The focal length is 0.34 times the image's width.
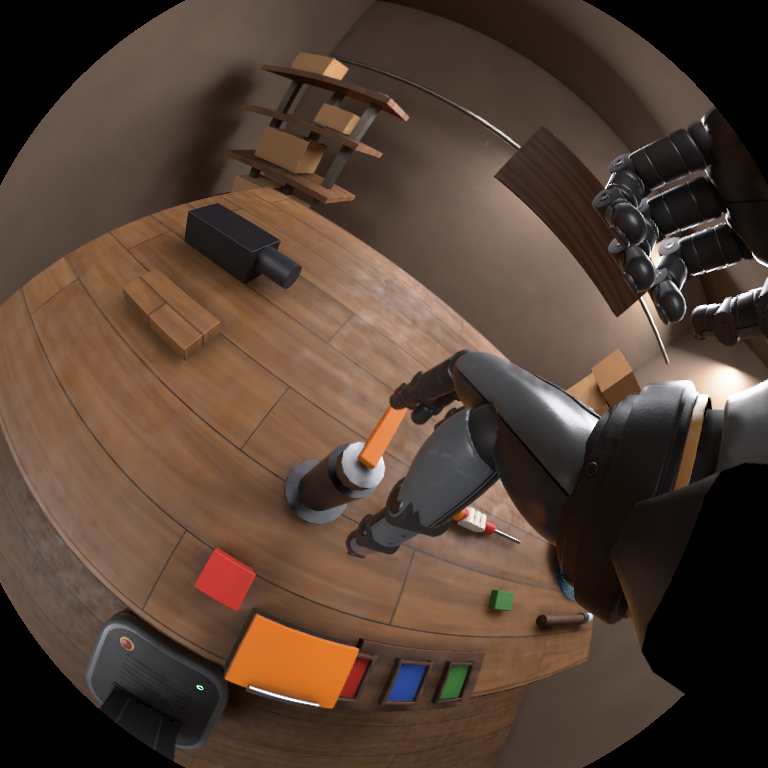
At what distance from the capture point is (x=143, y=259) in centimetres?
32.7

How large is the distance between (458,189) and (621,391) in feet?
5.71

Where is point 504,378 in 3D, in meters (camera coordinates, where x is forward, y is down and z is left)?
(0.087, -0.002, -0.043)

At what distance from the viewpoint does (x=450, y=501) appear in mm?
85

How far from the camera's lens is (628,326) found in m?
1.53

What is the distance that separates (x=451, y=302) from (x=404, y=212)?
0.83 meters

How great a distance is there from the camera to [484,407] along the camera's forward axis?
0.09 meters

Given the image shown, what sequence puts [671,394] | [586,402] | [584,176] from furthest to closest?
[586,402] > [584,176] > [671,394]

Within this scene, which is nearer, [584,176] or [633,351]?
[584,176]

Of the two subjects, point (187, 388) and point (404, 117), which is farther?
point (404, 117)

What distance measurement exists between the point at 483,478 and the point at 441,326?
0.74 m

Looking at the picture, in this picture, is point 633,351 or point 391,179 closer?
point 391,179

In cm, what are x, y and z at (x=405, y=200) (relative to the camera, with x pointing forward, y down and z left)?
(161.7, -137.7, -16.1)

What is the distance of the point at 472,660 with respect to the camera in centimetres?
24.3

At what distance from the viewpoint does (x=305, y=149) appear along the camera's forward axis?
36.55 inches

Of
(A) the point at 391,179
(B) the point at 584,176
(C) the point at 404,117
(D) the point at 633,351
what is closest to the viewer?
(B) the point at 584,176

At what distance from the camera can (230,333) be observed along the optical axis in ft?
1.24

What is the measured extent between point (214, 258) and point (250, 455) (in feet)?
1.36

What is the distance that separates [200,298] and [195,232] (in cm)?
18.3

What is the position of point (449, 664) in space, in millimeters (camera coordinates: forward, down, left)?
(220, 427, -100)

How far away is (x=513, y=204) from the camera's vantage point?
1381 mm

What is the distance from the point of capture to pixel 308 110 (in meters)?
1.20

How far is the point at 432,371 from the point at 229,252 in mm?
482
